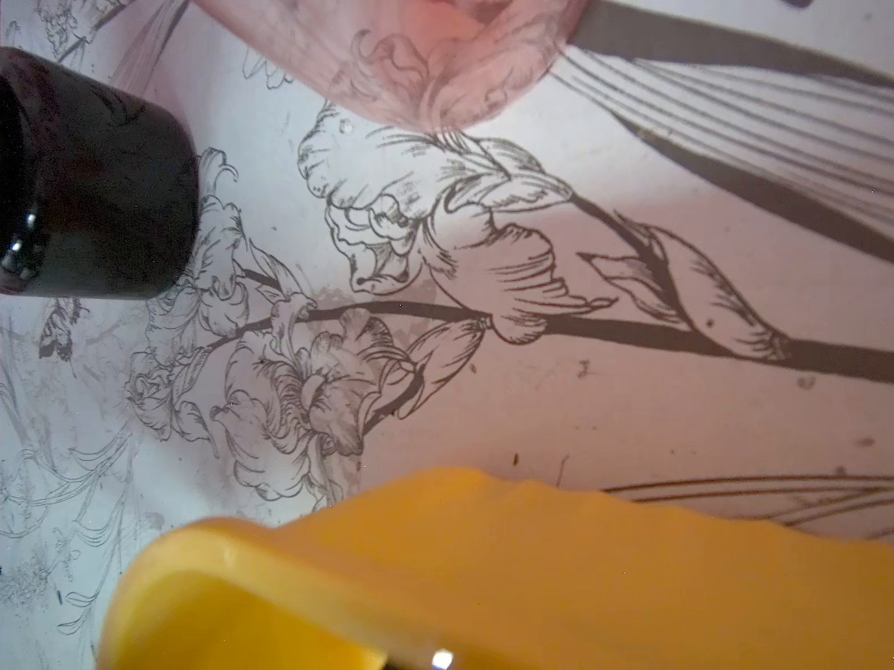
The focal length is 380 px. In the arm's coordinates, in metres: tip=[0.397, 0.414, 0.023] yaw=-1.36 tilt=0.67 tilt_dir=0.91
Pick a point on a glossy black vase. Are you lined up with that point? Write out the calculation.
Glossy black vase: pixel (84, 161)
Going straight down, the gripper lands at: (516, 525)
Error right in the picture: about -0.162 m
Error up in the picture: about 0.109 m
Picture right, in the arm's axes = (cos(yaw), sin(yaw)) = (cos(-1.36), sin(-1.36)) = (0.209, -0.978)
Picture up, in the arm's axes = (-sin(yaw), cos(yaw)) = (0.978, 0.209)
Move = error right * picture right + error up * picture up = -0.162 * (0.209, -0.978) + 0.109 * (0.978, 0.209) = (0.073, 0.181) m
Target = tip + move = (0.397, 0.414) + (0.073, 0.181) = (0.470, 0.595) m
Distance to move = sqrt(0.073^2 + 0.181^2) = 0.195 m
Lined up (within 0.02 m)? 0.195 >= 0.02, so no
